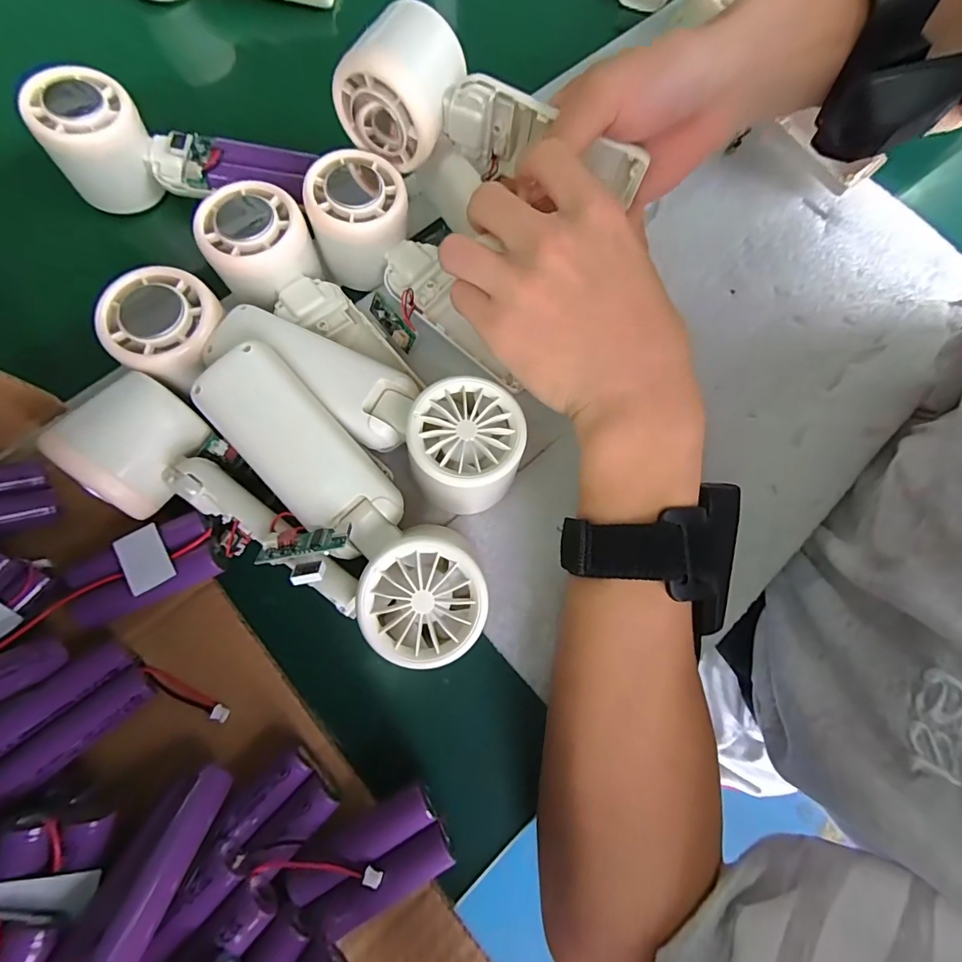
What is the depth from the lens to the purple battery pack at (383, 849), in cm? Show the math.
Edges: (302, 916), (442, 825)
Physical span parallel to the image plane: about 7.3 cm
Span in pixels = sqrt((442 - 302)^2 + (916 - 825)^2) = 167 px
Focal length: about 470 px
Depth = focal length * physical span / span in pixels = 470 * 7.3 / 167 = 20.5 cm
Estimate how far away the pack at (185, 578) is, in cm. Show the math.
Edges: (66, 610), (211, 547)
Physical span parallel to the image plane: about 8.0 cm
Span in pixels = sqrt((211 - 66)^2 + (610 - 547)^2) = 158 px
Depth = focal length * physical span / span in pixels = 470 * 8.0 / 158 = 23.8 cm
